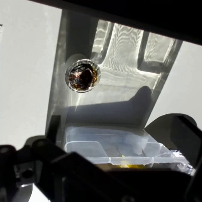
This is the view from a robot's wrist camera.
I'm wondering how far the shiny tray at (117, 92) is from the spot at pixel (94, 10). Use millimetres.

~141 mm

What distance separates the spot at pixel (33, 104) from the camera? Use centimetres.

It's about 33.1 cm away.

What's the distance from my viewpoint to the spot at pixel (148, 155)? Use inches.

Its depth is about 12.8 in.

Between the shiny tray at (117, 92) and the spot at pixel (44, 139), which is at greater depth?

The shiny tray at (117, 92) sits farther back.

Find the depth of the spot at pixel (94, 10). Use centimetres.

Its depth is about 28.3 cm.

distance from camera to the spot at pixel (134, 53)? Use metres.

The depth is 0.334 m.

